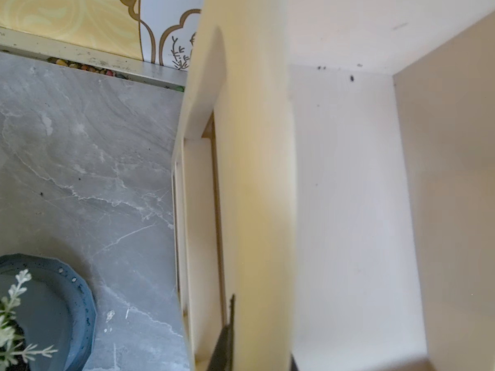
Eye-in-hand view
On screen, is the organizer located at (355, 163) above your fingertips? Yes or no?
Yes.
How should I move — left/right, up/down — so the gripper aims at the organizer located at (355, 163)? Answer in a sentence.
The move is 6.0 cm to the right and 3.0 cm up.
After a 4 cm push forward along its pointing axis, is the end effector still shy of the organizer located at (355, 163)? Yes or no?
Yes.
